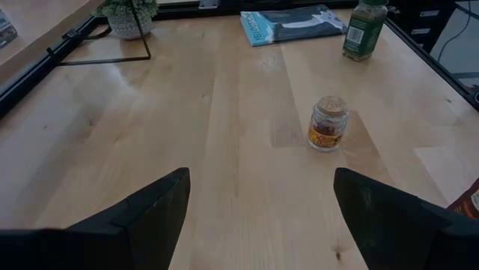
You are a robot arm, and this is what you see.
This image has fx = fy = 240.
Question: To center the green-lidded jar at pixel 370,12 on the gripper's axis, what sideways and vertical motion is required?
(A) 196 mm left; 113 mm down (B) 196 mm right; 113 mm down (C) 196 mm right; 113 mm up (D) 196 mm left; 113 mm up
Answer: (C) 196 mm right; 113 mm up

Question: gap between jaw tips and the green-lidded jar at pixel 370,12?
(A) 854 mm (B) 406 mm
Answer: (B) 406 mm

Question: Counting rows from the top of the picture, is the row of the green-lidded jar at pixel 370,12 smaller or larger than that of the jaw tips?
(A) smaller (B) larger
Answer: (A) smaller

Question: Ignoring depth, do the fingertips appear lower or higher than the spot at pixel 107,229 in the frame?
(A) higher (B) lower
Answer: (A) higher

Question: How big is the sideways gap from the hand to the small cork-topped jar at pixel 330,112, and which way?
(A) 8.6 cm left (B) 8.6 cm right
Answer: (B) 8.6 cm right

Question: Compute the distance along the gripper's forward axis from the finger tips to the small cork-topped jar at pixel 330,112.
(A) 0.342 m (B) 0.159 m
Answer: (B) 0.159 m

